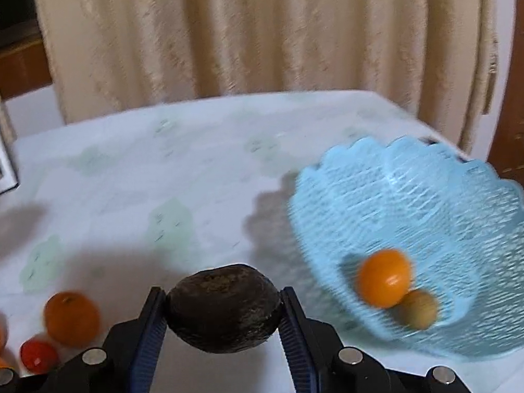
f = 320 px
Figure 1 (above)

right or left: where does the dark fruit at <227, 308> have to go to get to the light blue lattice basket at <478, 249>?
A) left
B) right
B
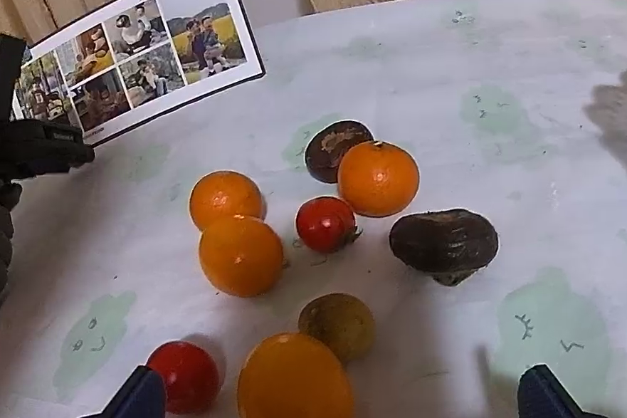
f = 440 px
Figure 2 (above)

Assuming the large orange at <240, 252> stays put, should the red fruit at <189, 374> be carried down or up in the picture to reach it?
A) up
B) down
A
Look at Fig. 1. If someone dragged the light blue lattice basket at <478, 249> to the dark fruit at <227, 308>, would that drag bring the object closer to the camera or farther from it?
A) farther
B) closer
B
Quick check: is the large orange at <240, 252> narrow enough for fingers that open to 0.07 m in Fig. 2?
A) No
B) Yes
B
